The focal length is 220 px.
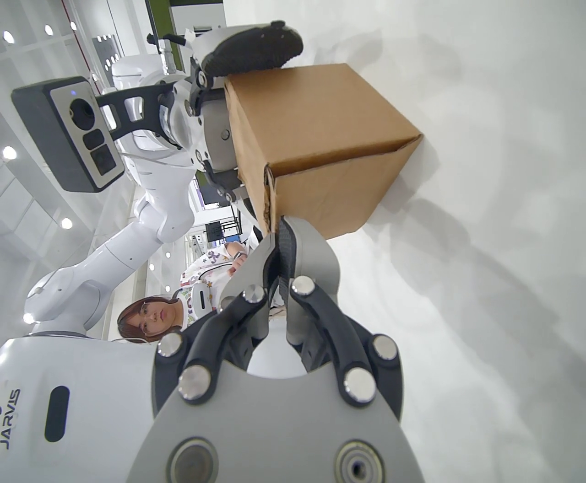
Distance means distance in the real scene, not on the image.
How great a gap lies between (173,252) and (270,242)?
6087mm

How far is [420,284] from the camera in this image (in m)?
0.13

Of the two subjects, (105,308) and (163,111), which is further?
(105,308)

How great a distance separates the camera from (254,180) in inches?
4.96

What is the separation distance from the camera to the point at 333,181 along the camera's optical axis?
0.359 ft

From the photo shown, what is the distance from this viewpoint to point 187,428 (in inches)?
1.89

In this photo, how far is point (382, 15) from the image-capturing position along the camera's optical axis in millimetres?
103

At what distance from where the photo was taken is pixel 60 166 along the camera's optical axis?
0.421 feet

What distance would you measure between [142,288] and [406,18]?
5847 millimetres

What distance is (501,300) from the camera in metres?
0.09

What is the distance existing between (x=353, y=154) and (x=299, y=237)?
0.153 ft

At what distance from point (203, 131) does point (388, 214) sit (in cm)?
14.8

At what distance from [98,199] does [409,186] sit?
6757 mm

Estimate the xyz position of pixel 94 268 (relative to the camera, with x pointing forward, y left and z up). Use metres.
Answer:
(0.446, 0.415, -0.080)

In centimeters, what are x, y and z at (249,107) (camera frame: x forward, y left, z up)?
(10.9, 2.0, 6.3)

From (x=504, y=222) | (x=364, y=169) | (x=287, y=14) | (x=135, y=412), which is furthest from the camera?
(x=135, y=412)

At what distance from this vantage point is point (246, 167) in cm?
13.6

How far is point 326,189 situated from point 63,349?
0.48m

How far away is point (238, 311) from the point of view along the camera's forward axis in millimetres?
77

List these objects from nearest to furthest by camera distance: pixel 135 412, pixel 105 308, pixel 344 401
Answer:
pixel 344 401
pixel 135 412
pixel 105 308

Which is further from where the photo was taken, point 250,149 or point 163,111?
point 163,111

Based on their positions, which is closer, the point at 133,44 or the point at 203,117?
the point at 203,117

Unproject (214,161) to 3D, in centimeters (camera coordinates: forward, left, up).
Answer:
(17.7, 6.1, 5.7)
